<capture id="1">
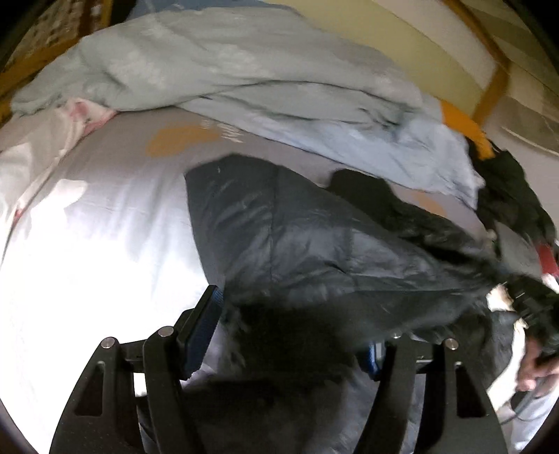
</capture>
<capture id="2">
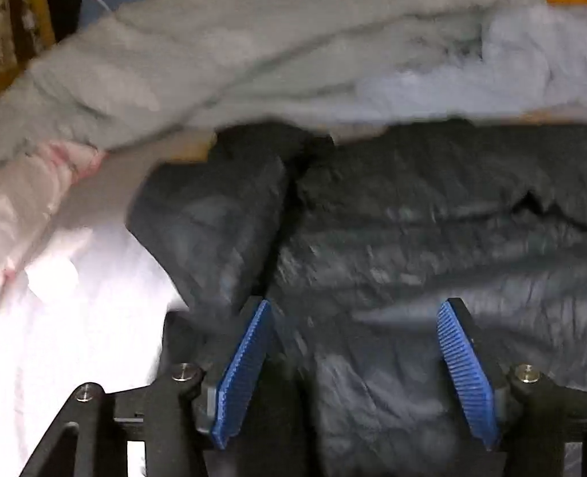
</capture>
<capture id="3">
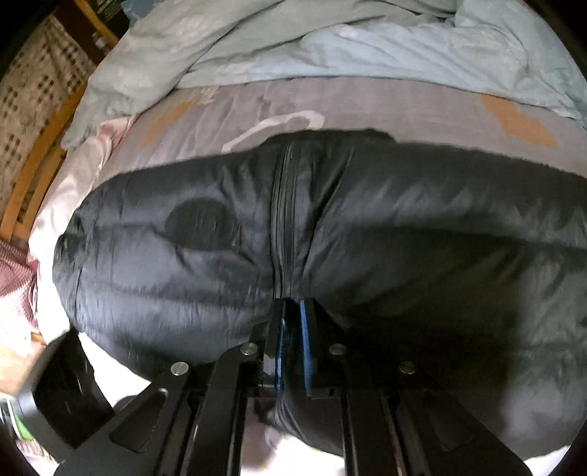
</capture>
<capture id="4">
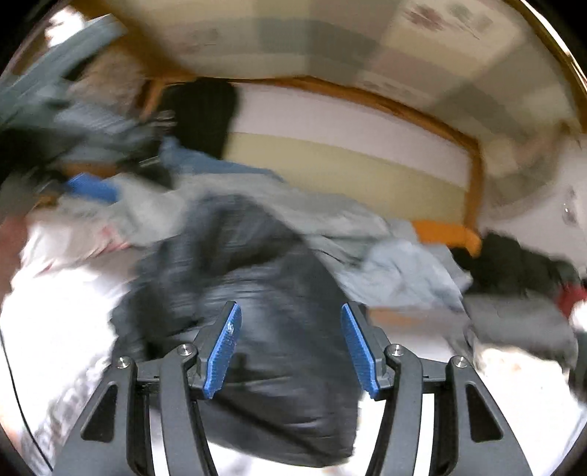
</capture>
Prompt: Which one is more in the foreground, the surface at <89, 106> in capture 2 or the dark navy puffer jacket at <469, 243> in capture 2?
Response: The dark navy puffer jacket at <469, 243> in capture 2

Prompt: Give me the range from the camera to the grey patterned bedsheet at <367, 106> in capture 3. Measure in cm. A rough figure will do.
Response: Approx. 21 cm

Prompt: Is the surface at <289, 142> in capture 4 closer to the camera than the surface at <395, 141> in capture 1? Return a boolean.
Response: False

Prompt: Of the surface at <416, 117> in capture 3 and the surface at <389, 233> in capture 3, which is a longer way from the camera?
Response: The surface at <416, 117> in capture 3

